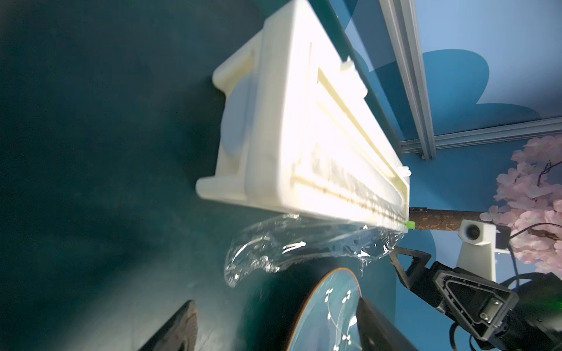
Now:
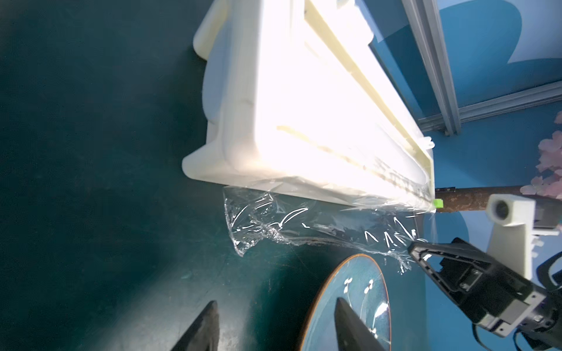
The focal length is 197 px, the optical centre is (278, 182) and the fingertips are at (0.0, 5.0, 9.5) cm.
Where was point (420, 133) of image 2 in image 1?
[399, 163]
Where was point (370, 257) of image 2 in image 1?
[350, 271]
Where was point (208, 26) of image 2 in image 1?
[231, 70]
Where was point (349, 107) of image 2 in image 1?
[343, 146]
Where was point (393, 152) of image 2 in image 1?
[375, 180]
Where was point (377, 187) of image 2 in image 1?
[359, 216]
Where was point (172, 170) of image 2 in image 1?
[186, 189]
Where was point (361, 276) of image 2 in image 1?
[341, 287]
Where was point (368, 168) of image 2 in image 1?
[354, 201]
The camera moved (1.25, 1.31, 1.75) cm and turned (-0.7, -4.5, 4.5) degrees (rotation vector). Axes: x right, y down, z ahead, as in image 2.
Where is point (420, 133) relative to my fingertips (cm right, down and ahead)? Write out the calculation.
In image 1: (399, 163)
Lens distortion: small, but non-square pixels can throw off triangulation
Estimated depth ≈ 24.4 cm
Right of the camera ≈ 17.6 cm
Down from the camera ≈ -5.8 cm
Offset = (right, down, depth) − fingertips = (17.6, -5.8, 24.4) − (0.0, 5.0, 9.5) = (17.6, -10.8, 14.9) cm
Would closing now pinch that exact spot? no
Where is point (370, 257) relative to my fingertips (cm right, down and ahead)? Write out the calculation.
In image 1: (350, 271)
Lens distortion: small
With the camera's turn undone = (350, 271) rotated by (0.7, 4.5, -4.5) degrees = (375, 264)
Disparity in y = 264 − 257 = 7 px, too small to triangulate
Estimated depth ≈ 22.9 cm
Right of the camera ≈ 10.7 cm
Down from the camera ≈ 8.2 cm
Offset = (right, down, depth) − fingertips = (10.7, 8.2, 22.9) − (0.0, 5.0, 9.5) = (10.7, 3.2, 13.4) cm
Would closing now pinch that exact spot? no
